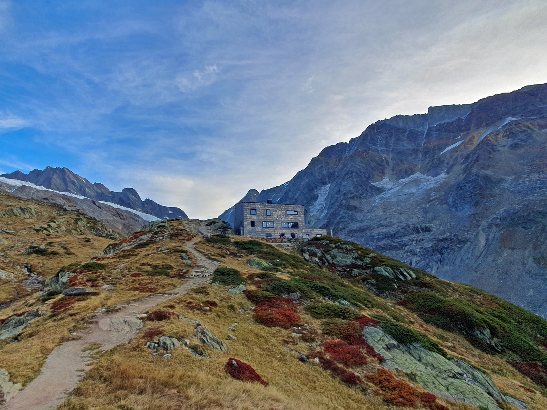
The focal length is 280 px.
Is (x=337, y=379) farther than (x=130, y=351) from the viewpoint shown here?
Yes

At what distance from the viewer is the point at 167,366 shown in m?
14.4

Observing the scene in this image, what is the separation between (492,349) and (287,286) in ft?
75.0

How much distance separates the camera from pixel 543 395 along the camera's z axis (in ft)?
80.9

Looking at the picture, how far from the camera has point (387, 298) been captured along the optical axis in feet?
149

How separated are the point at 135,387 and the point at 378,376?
15928mm

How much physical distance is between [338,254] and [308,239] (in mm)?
15586

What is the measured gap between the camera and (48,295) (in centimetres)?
2741

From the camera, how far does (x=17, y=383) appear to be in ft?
37.1

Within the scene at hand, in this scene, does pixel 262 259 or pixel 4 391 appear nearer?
pixel 4 391

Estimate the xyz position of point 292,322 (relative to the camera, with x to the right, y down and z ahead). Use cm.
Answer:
(170, 1122, 2694)

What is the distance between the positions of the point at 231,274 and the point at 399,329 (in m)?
21.3

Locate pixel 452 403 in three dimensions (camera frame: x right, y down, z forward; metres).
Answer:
(11.14, 12.55, 18.64)

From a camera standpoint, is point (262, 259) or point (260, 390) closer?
point (260, 390)

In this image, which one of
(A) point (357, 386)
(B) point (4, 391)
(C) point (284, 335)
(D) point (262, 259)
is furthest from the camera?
(D) point (262, 259)

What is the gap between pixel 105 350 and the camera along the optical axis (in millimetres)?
15970

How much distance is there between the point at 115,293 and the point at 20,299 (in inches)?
560

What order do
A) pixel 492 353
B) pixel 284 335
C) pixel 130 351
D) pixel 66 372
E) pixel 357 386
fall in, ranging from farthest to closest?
pixel 492 353, pixel 284 335, pixel 357 386, pixel 130 351, pixel 66 372

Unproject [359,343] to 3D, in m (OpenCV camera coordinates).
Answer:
(7.11, 11.69, 24.28)

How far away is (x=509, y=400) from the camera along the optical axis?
70.0 ft

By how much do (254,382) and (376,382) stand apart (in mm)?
9242

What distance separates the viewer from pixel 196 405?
10941mm

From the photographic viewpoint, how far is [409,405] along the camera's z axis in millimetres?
17155
